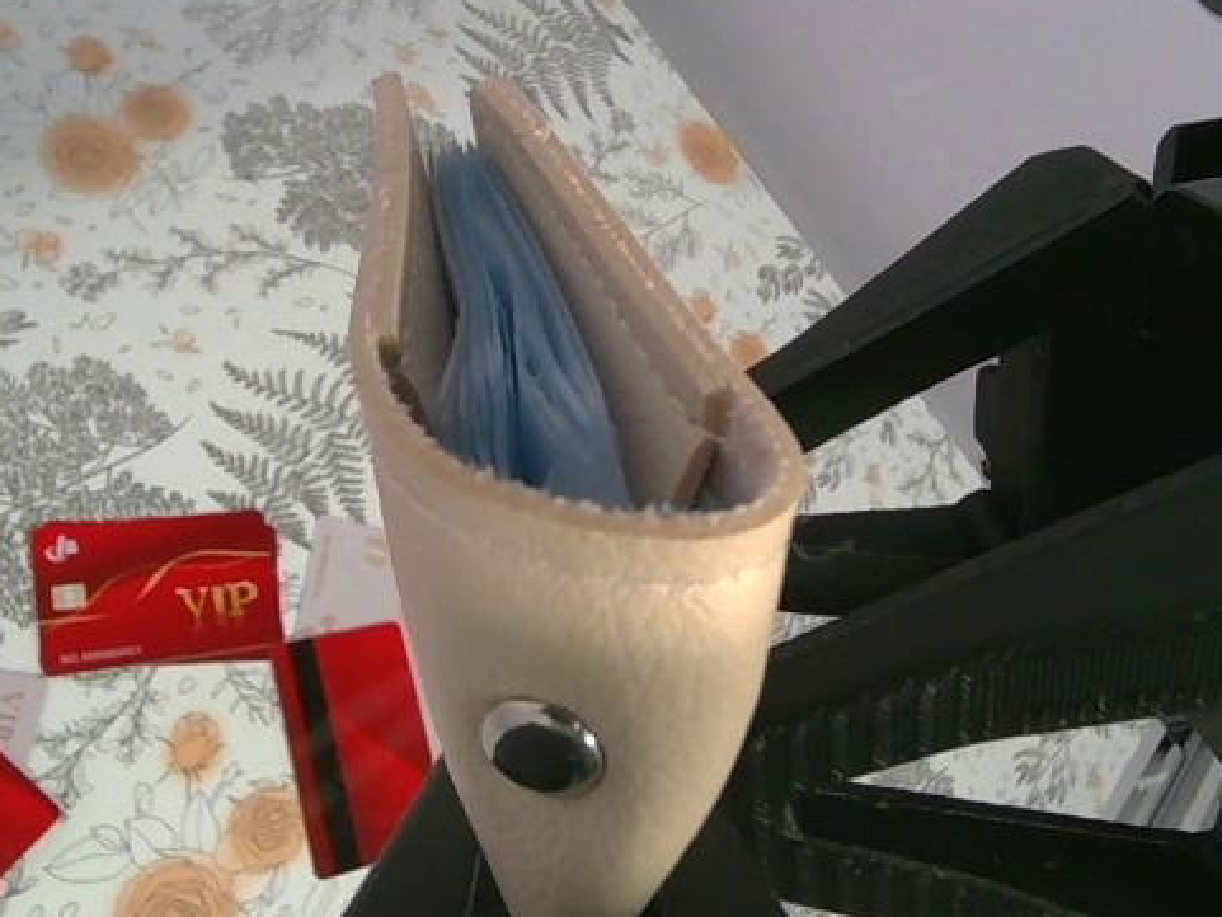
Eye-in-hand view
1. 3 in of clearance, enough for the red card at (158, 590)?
Yes
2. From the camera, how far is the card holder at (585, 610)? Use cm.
Roughly 5.2 cm
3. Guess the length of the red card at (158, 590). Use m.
Roughly 0.085 m
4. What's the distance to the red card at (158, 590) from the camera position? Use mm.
Roughly 403 mm
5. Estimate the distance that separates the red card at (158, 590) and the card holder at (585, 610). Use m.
Roughly 0.385 m
